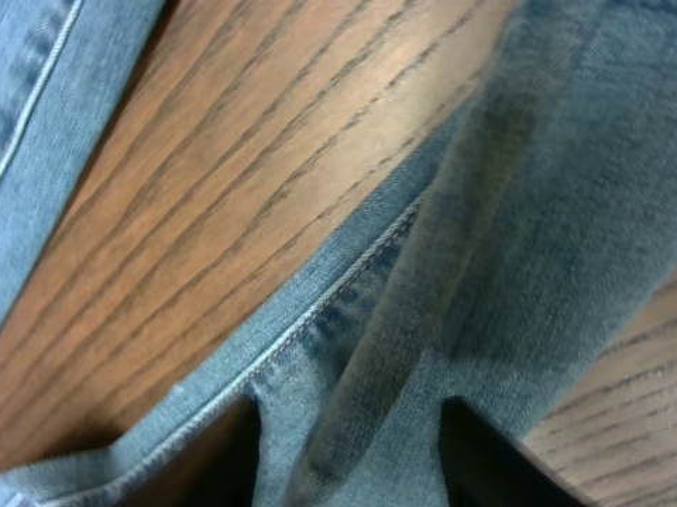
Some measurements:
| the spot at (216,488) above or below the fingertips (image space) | below |
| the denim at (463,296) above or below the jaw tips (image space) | above |
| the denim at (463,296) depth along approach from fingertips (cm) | 2.7 |
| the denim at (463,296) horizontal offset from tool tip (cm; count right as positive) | +2.8 |
